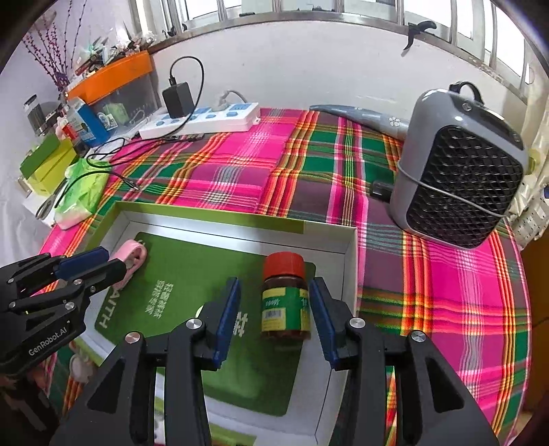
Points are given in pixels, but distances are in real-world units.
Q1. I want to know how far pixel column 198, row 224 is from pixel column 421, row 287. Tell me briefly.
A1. 20.0 cm or so.

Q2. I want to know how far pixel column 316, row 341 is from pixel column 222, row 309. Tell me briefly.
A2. Just about 7.7 cm.

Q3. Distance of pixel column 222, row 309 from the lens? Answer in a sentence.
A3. It's about 8.9 cm away.

